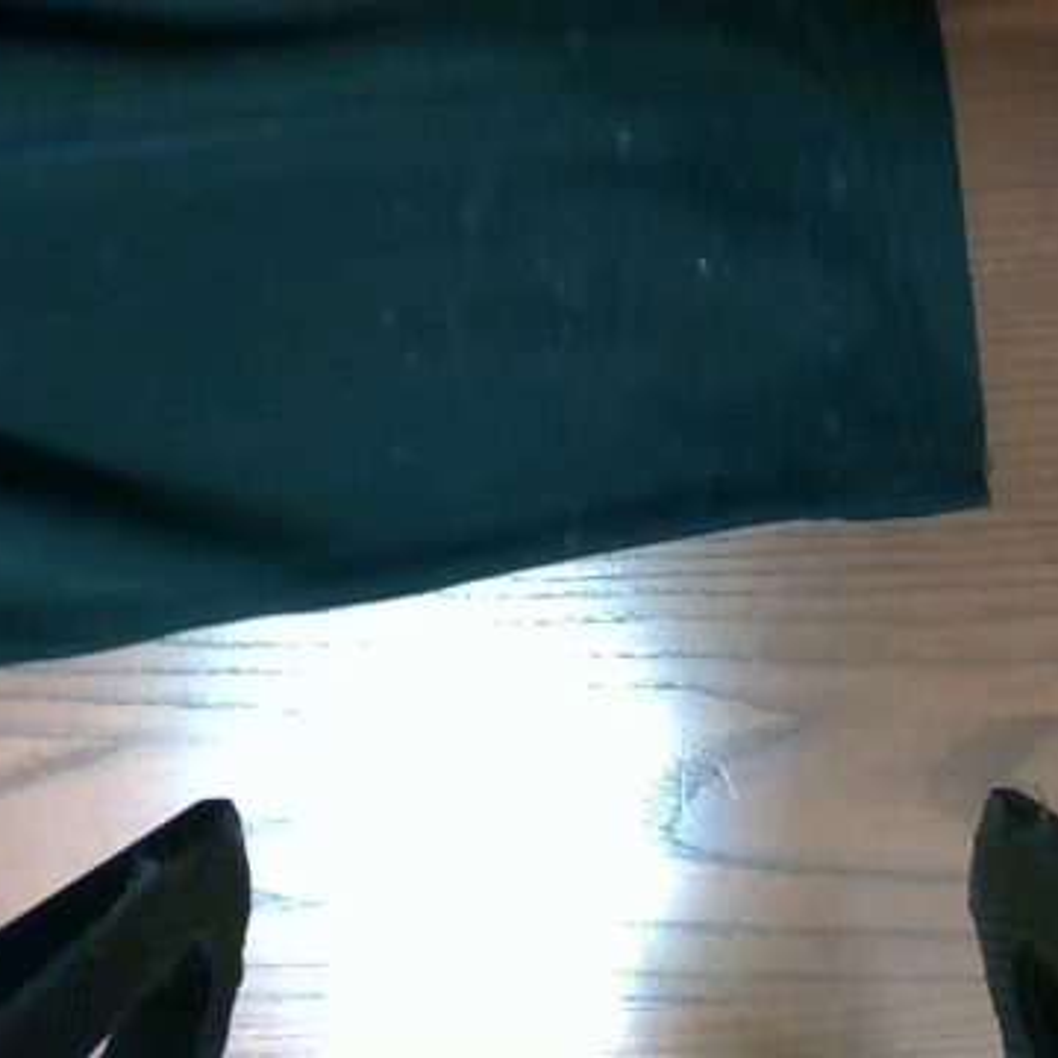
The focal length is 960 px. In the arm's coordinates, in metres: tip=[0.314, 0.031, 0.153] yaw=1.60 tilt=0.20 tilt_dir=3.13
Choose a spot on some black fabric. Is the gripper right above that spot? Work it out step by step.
Black fabric: pixel (230, 310)
Spot straight below the gripper: (601, 512)
Gap right in the image ≈ -0.094 m
Gap up in the image ≈ 0.053 m
Image right, in the arm's axes = (cos(yaw), sin(yaw)) = (cos(1.60), sin(1.60)) = (-0.029, 1.000)
Image up, in the arm's axes = (-sin(yaw), cos(yaw)) = (-1.000, -0.029)
Move = gap right × image right + gap up × image up = -0.094 × (-0.029, 1.000) + 0.053 × (-1.000, -0.029) = (-0.050, -0.096) m
New position = tip + move = (0.314, 0.031) + (-0.050, -0.096) = (0.264, -0.065) m
Distance to move = √((-0.050)² + (-0.096)²) = 0.108 m
Lined up (within 0.02 m)? 0.108 ≥ 0.02, so no
